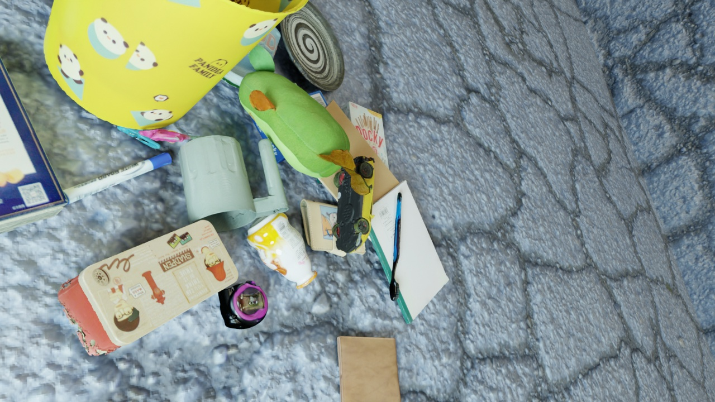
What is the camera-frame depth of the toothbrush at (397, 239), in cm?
85.7
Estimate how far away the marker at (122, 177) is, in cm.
59.8
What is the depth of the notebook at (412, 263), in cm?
89.4
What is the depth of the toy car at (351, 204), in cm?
78.2
